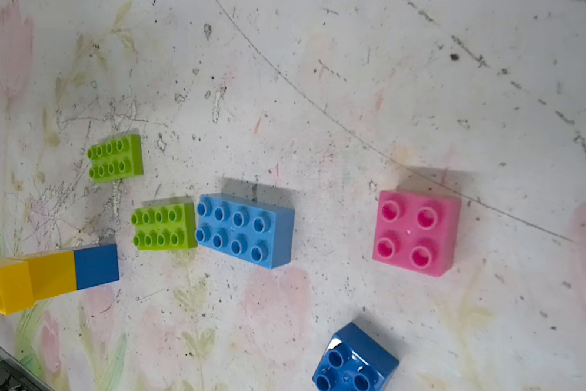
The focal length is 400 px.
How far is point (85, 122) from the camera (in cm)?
38.0
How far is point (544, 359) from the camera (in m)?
0.166
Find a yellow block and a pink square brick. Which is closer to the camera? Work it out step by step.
Yellow block: at (52, 265), depth ~ 31.1 cm
Pink square brick: at (417, 219), depth ~ 17.0 cm
Compare the depths: 17.0 < 31.1
Answer: pink square brick
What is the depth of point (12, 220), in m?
0.506
